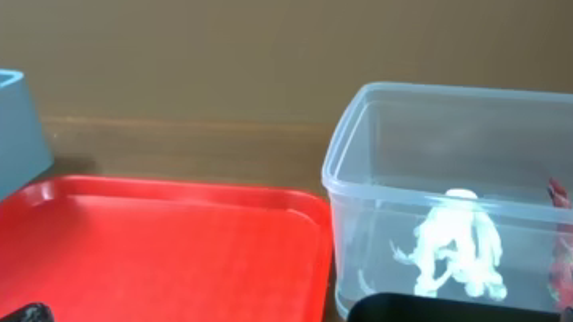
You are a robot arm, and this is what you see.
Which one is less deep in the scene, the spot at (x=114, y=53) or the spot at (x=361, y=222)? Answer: the spot at (x=361, y=222)
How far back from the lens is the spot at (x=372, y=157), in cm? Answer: 45 cm
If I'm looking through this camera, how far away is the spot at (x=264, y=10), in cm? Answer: 57 cm
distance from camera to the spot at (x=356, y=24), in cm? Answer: 56 cm
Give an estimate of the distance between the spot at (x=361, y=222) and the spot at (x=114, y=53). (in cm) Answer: 44 cm
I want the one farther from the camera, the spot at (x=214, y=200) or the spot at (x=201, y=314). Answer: the spot at (x=214, y=200)
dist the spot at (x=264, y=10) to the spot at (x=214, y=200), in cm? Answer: 23 cm
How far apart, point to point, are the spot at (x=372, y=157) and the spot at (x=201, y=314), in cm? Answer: 20 cm
